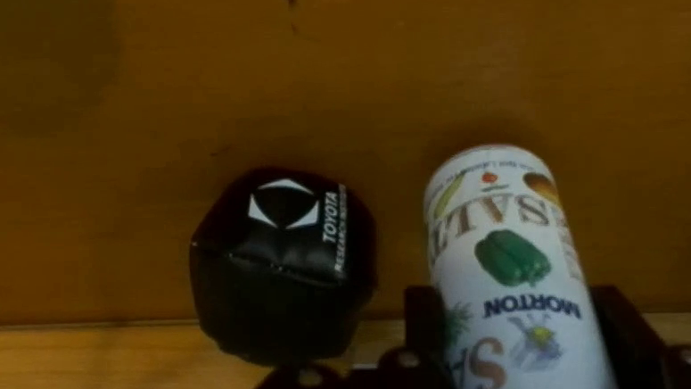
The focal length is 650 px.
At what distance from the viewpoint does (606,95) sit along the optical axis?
0.18 meters

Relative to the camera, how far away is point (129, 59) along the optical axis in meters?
0.18

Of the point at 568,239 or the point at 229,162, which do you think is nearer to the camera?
the point at 568,239

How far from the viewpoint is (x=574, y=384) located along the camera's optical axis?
0.424 ft

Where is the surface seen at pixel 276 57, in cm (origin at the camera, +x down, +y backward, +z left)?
(-3.6, -17.9, 1.8)

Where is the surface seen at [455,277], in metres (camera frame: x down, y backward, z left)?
(0.020, -0.157, -0.027)

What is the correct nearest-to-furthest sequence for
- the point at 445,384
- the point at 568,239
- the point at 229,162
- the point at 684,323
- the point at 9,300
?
the point at 445,384
the point at 568,239
the point at 229,162
the point at 684,323
the point at 9,300

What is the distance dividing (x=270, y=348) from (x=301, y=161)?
5.7 centimetres

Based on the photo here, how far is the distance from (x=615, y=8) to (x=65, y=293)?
209mm

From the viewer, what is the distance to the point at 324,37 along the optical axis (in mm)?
174

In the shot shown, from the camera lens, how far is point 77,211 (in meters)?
0.22

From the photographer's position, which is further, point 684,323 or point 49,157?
point 684,323

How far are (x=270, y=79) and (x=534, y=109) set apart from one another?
2.90 inches

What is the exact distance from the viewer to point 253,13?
0.17 m

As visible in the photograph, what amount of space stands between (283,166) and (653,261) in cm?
13.0

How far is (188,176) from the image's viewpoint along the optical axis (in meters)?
0.21

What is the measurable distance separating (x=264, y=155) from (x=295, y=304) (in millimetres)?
48

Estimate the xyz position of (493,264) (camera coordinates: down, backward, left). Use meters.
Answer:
(0.017, -0.152, -0.035)

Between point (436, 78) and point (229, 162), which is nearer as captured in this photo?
point (436, 78)

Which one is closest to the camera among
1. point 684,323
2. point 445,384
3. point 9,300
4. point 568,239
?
point 445,384

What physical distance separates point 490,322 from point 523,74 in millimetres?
71

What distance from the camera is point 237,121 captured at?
0.635ft

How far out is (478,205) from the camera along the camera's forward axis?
0.17m
